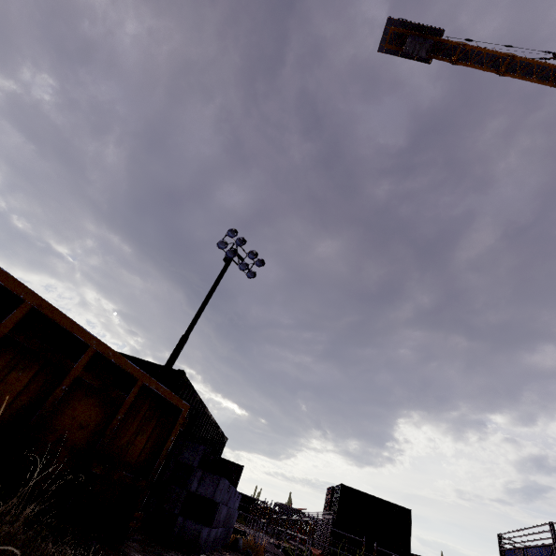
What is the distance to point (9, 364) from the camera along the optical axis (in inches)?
110

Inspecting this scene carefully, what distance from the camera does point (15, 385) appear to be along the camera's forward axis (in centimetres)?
283

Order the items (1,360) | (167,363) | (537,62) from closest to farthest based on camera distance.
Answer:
1. (1,360)
2. (167,363)
3. (537,62)

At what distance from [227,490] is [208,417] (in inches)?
96.4

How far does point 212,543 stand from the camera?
612 centimetres

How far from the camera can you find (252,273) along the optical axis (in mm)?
16579

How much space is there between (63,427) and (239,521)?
126 feet

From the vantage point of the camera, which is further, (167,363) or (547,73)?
(547,73)

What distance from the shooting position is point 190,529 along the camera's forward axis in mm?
5433

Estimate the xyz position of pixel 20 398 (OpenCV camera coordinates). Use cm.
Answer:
(-239, 112, 286)

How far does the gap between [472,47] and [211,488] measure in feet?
154

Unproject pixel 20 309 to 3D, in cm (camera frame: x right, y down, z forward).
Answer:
(-238, 29, 283)

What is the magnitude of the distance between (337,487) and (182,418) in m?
29.0

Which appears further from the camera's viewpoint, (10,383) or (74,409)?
(74,409)

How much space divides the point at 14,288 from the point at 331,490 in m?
33.2

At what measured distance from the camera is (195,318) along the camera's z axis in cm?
1396

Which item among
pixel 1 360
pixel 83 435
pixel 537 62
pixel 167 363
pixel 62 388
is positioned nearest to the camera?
pixel 1 360

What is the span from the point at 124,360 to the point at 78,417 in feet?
2.31

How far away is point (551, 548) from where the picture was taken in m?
6.89

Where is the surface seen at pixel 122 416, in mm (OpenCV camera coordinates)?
(-1855, 1654, 3656)

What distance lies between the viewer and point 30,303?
9.49 ft

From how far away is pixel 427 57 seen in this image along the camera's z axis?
3508 cm

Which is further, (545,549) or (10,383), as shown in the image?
(545,549)
